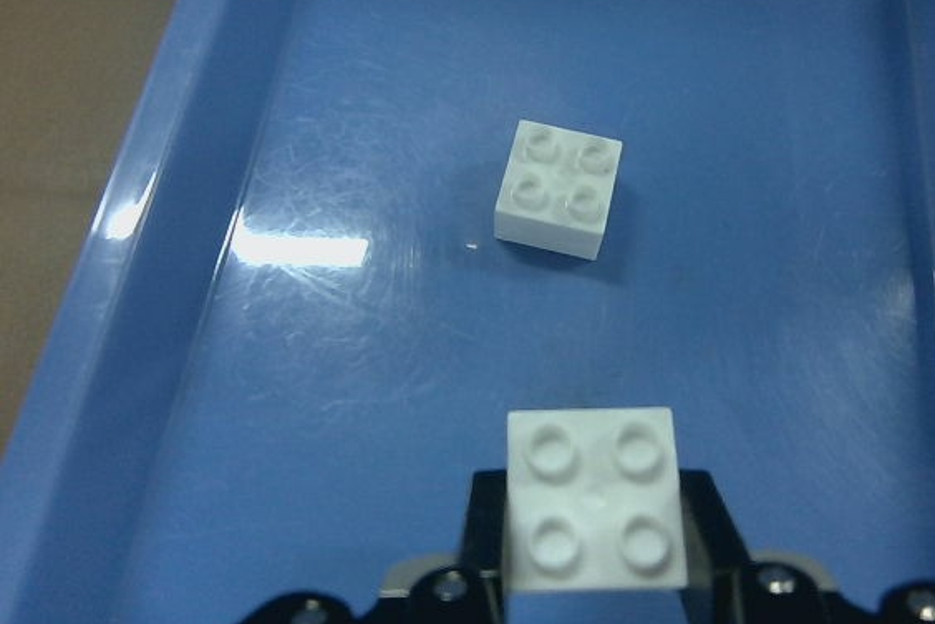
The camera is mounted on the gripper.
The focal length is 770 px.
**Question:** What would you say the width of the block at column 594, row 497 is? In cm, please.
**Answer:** It measures about 3.1 centimetres.

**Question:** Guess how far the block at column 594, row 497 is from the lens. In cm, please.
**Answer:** Somewhere near 13.8 centimetres.

